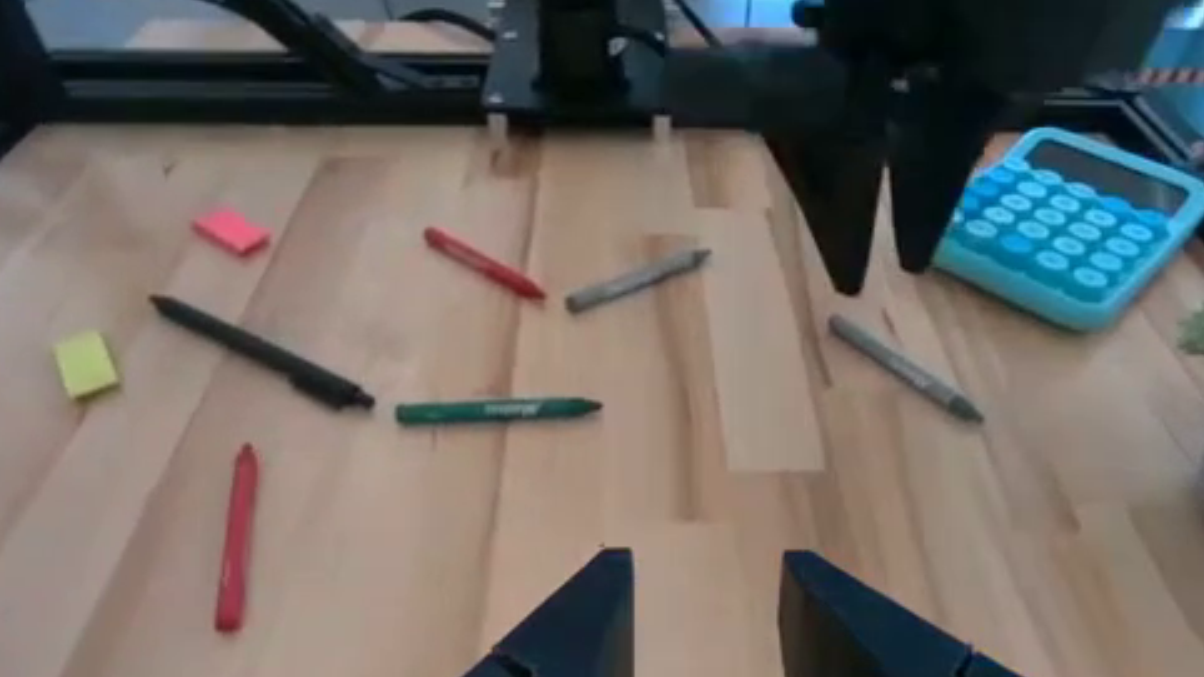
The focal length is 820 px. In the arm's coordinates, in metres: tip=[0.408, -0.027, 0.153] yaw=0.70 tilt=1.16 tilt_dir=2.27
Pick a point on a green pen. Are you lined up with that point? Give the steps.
Green pen: pixel (500, 410)
Going straight down, the gripper lands: below the image
Gap right in the image ≈ -0.068 m
Gap up in the image ≈ 0.195 m
Image right, in the arm's axes = (cos(yaw), sin(yaw)) = (cos(0.70), sin(0.70)) = (0.765, 0.644)
Image up, in the arm's axes = (-sin(yaw), cos(yaw)) = (-0.644, 0.765)
Move = gap right × image right + gap up × image up = -0.068 × (0.765, 0.644) + 0.195 × (-0.644, 0.765) = (-0.178, 0.105) m
Target = tip + move = (0.408, -0.027) + (-0.178, 0.105) = (0.230, 0.078) m
Length of the move = √((-0.178)² + 0.105²) = 0.207 m
Lined up (within 0.02 m)? 0.207 ≥ 0.02, so no
